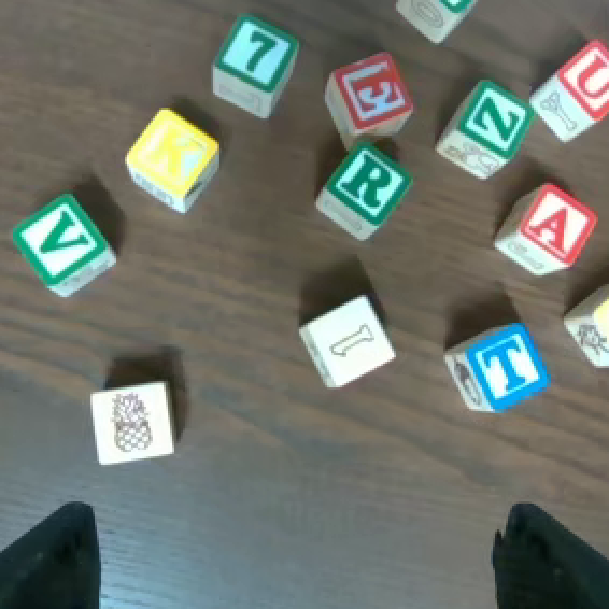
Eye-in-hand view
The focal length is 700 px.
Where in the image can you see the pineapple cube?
(130, 422)
